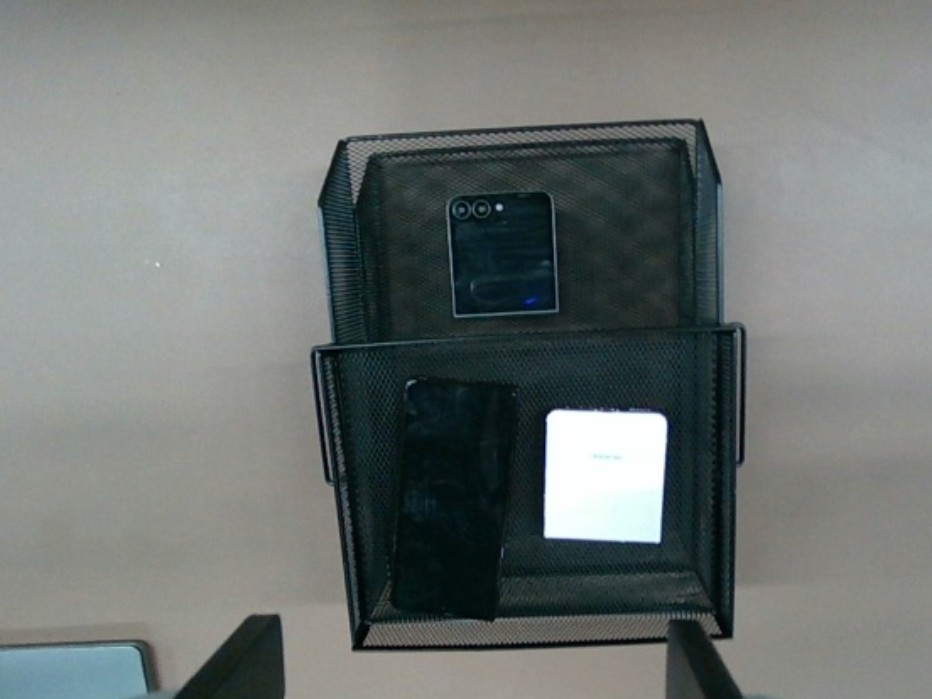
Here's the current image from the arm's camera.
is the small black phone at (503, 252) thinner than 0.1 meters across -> Yes.
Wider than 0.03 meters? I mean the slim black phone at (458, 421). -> Yes.
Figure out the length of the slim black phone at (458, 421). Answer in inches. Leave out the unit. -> 6.2
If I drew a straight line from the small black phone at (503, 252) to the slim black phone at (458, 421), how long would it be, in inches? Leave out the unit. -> 4.7
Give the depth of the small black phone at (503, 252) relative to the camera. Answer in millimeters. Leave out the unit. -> 441
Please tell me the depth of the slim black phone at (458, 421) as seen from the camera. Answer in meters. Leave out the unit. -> 0.410
